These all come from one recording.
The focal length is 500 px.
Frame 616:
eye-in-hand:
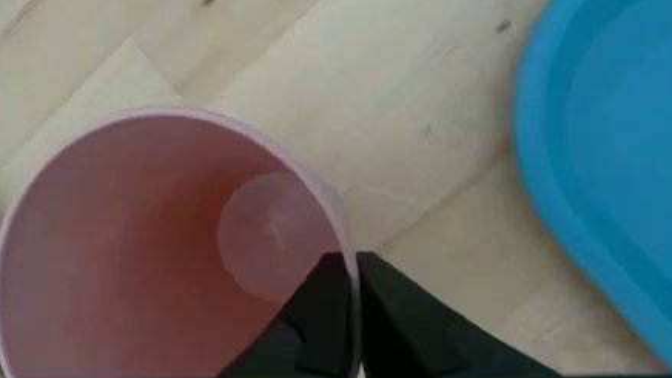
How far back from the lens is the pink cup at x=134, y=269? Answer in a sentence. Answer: The camera is 5.5 inches from the pink cup at x=134, y=269.
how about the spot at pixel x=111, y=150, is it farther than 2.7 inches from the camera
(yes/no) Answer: yes
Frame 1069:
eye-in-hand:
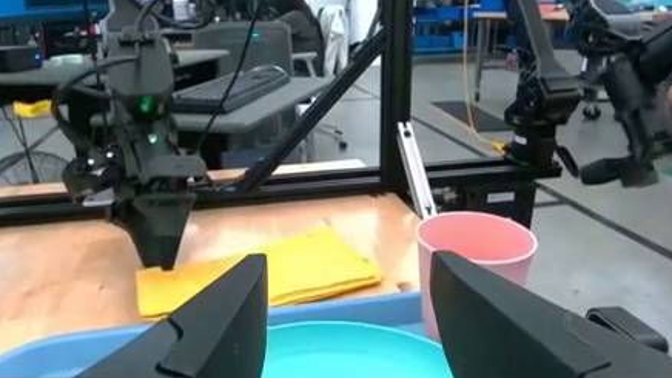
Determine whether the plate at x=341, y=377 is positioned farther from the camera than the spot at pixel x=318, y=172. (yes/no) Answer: no
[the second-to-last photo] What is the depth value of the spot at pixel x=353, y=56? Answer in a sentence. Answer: It's 7.8 inches away.
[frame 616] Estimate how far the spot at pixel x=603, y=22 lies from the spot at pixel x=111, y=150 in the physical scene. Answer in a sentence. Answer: The distance is about 6.7 inches.
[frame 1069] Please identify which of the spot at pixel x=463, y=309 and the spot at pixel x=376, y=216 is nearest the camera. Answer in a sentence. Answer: I'd say the spot at pixel x=463, y=309.
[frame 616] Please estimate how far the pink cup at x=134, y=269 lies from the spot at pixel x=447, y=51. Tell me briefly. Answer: Roughly 5.4 inches in a straight line.
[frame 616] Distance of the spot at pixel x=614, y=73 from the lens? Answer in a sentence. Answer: The camera is 7.3 inches from the spot at pixel x=614, y=73.
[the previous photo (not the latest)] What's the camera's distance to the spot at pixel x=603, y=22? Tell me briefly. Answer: Roughly 7.2 inches.
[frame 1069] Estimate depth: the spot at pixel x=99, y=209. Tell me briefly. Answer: About 26.1 inches from the camera.
